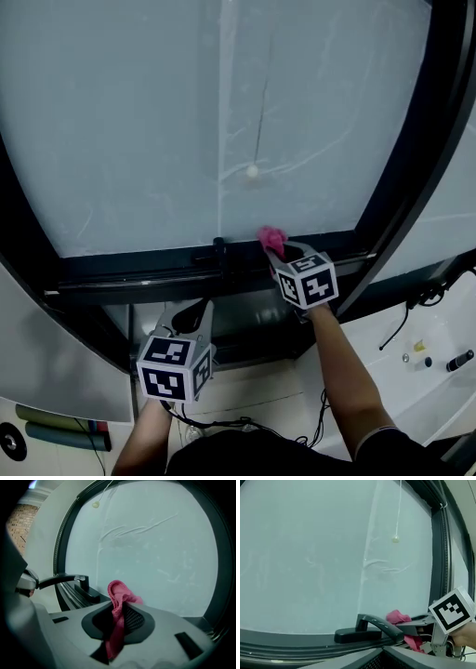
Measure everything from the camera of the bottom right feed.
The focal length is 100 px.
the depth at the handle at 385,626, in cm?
12.9
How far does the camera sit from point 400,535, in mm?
347
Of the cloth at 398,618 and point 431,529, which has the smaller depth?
cloth at 398,618
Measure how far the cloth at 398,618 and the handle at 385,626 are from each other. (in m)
0.136
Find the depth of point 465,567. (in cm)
99.6
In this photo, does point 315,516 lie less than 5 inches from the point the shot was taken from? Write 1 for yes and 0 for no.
0
